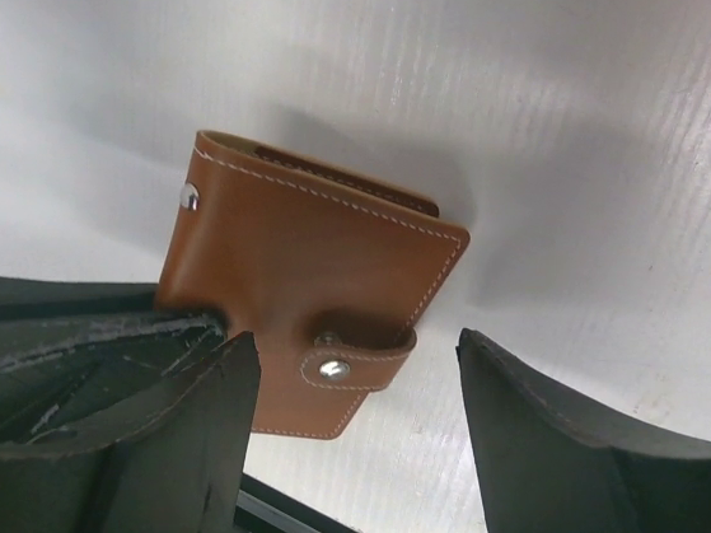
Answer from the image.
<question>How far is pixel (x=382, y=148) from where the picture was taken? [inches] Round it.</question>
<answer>About 6 in.</answer>
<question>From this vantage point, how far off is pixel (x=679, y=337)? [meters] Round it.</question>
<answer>About 0.14 m.</answer>
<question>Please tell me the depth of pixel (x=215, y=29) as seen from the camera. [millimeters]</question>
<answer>About 165 mm.</answer>
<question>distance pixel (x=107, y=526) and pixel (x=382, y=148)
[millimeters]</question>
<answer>About 125 mm.</answer>
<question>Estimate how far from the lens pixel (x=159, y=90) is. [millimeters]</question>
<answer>About 181 mm.</answer>
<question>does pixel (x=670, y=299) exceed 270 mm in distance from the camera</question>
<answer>Nope.</answer>
